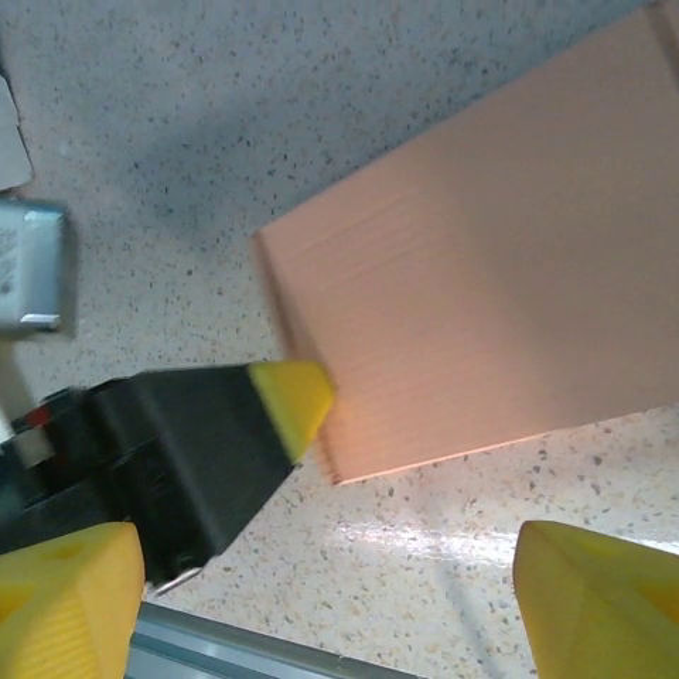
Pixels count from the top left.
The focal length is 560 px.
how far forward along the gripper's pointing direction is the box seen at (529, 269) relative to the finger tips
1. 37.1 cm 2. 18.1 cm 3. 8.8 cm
3
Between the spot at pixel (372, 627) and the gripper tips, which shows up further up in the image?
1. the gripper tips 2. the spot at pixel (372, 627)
1
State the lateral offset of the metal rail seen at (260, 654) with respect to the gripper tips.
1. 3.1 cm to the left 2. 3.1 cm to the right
1
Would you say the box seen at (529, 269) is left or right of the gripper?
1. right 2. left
1
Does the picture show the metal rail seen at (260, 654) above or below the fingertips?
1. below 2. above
1
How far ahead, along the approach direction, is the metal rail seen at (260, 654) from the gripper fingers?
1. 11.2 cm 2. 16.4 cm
1
